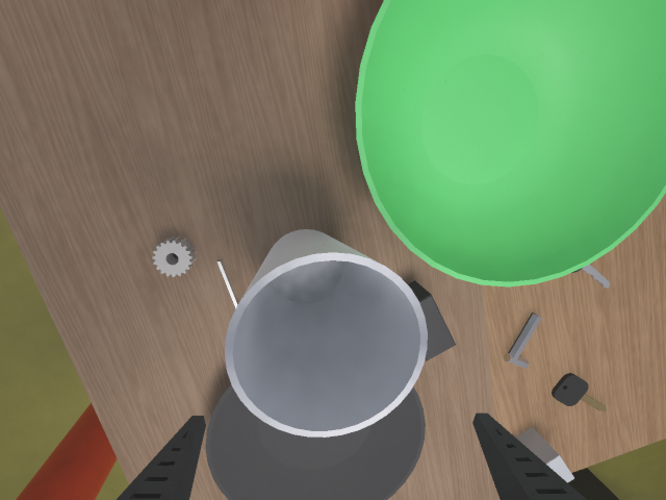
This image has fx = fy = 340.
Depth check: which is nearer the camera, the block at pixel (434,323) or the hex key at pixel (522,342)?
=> The closer one is the block.
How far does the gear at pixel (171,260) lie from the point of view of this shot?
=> 0.213 meters, roughly.
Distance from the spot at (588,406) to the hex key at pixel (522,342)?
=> Around 0.105 meters, point to point.
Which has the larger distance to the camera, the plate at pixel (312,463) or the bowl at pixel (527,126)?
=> I think the plate.
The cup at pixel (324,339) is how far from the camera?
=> The camera is 0.200 meters from the cup at pixel (324,339).
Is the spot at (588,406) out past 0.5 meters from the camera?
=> No
